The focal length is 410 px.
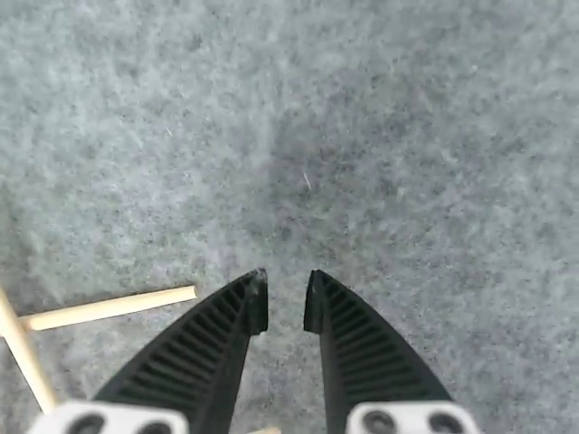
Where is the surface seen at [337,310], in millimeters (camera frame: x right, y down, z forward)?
(10, 25, 109)

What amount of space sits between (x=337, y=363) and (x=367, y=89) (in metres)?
0.083

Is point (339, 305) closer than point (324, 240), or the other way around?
point (339, 305)

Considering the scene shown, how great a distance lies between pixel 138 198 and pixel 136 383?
7.2 centimetres

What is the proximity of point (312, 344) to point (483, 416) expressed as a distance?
6.6cm

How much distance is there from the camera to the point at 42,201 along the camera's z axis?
0.460ft

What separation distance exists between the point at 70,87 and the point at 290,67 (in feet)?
0.239

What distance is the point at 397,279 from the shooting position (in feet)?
0.453

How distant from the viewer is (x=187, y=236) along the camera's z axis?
0.139m

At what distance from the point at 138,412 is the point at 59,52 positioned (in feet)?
0.383

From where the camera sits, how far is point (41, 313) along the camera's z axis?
5.67 inches

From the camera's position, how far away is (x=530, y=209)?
13.3 centimetres

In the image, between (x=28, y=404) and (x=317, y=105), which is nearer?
(x=317, y=105)

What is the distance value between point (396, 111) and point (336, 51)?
2.7cm

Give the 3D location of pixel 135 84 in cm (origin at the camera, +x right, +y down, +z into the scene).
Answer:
(-5.3, -4.3, 13.3)

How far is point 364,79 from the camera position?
0.422 ft

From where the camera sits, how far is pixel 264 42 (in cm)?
12.9

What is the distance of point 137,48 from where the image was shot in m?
0.131

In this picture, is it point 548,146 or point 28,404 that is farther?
point 28,404

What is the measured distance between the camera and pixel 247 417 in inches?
5.82

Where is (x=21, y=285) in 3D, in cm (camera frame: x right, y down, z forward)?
(-9.8, 2.4, 14.4)
